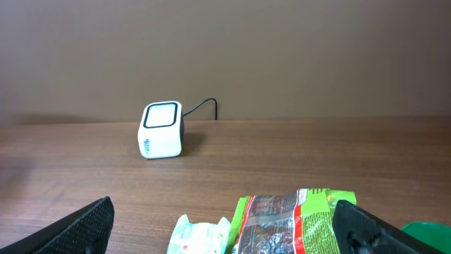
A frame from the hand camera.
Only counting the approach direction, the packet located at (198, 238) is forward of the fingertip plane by 11 centimetres.
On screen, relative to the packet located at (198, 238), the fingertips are higher.
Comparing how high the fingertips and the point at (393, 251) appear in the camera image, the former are higher.
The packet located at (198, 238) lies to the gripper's left.
